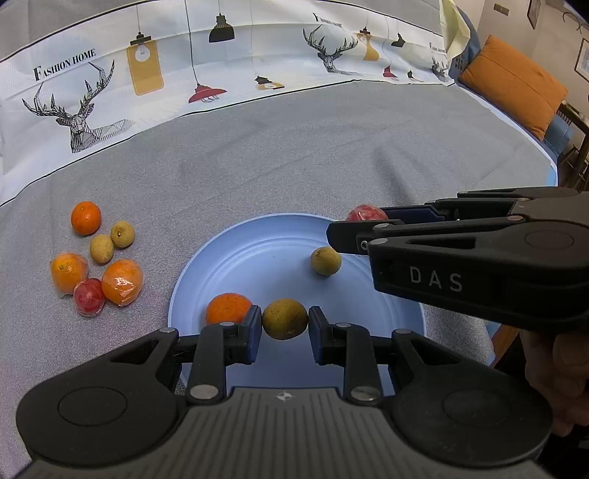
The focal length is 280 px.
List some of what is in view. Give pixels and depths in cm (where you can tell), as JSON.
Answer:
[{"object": "brownish-green longan", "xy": [284, 318], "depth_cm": 13.5}, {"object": "orange cushion", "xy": [515, 84]}, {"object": "wrapped red fruit", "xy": [88, 296], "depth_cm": 18.0}, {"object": "printed cloth band", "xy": [147, 81]}, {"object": "light blue plate", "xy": [228, 254], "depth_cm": 23.6}]

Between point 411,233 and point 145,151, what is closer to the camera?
point 411,233

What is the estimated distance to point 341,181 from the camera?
0.337 m

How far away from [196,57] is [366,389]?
0.600m

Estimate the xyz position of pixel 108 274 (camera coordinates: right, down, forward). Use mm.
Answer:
(-146, 23, 188)

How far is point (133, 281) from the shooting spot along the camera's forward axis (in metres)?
0.197

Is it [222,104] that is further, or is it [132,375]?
[222,104]

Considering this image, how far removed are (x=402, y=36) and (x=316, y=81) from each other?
0.462m

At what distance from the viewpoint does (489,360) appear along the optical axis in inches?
7.61

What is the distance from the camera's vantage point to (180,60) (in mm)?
426

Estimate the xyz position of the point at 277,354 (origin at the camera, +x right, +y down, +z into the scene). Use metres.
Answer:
(-0.007, 0.082, 0.196)

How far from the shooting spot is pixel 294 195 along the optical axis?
31.2 centimetres

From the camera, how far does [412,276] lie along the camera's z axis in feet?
0.277

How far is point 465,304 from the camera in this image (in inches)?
2.66

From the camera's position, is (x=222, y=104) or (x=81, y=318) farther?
(x=222, y=104)

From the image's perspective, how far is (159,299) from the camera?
215 millimetres

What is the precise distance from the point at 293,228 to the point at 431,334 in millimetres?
163

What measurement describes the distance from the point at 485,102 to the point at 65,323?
4.615 feet
